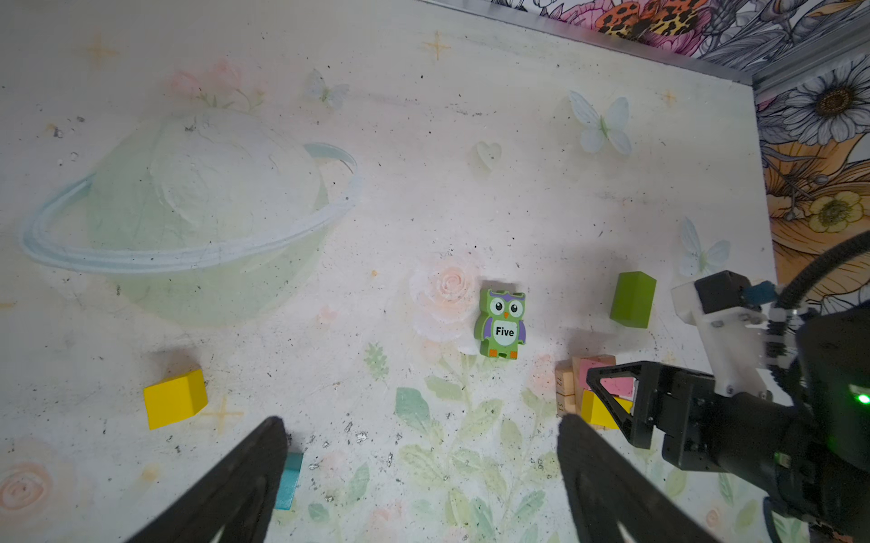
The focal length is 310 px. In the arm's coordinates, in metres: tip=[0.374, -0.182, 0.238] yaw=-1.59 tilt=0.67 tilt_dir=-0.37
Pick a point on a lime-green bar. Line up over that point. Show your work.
Lime-green bar: at (633, 299)
Spot straight below the gripper: (361, 350)
Error right in the image ≈ 0.325 m
Error up in the image ≈ 0.048 m
Image right, in the arm's axes = (cos(yaw), sin(yaw)) = (cos(-1.59), sin(-1.59)) = (-0.019, -1.000)
Image up, in the arm's axes = (-sin(yaw), cos(yaw)) = (1.000, -0.019)
Move = error right · image right + error up · image up = 0.325 · (-0.019, -1.000) + 0.048 · (1.000, -0.019) = (0.042, -0.326) m
Target = tip + move = (0.374, -0.182) + (0.042, -0.326) = (0.416, -0.508) m
Length of the move = √(0.042² + (-0.326)²) = 0.329 m
Lined up to begin with (within 0.02 m)? 0.329 ≥ 0.02, so no
